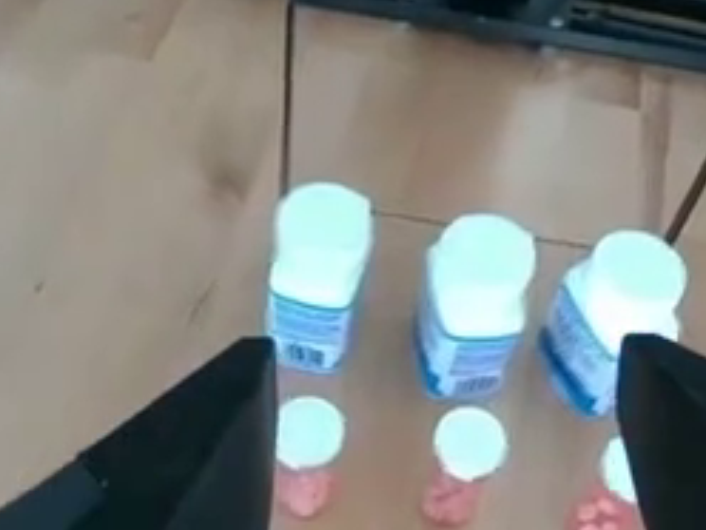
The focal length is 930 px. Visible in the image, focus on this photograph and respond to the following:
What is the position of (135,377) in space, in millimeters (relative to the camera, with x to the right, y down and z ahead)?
(-111, 57, 476)

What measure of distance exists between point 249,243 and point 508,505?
0.219 m

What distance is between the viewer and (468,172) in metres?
0.582

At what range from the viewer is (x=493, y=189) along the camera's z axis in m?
0.575

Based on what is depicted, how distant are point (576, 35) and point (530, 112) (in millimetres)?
85

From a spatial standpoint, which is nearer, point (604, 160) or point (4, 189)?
point (4, 189)

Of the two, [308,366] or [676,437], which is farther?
[308,366]

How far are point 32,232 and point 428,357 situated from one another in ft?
0.824

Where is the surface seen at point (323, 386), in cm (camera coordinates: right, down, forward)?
(-1.3, 5.6, 42.9)

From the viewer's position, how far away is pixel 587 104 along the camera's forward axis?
2.066ft

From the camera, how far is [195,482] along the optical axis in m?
0.070

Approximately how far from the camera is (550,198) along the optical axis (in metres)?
0.573

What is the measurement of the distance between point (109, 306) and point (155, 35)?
22.8 centimetres

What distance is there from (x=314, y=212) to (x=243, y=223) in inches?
6.44

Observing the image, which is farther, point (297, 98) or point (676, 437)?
point (297, 98)

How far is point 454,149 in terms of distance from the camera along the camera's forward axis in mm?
593

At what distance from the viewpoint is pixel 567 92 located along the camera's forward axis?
636mm

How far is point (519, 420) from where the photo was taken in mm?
424

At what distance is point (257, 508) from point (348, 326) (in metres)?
0.320

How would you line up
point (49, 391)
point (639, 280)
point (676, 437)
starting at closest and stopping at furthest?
1. point (676, 437)
2. point (639, 280)
3. point (49, 391)

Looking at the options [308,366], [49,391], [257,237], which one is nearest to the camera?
[308,366]

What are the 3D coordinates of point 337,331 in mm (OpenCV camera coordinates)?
(-6, 29, 405)

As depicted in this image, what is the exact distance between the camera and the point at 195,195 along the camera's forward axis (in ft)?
1.811
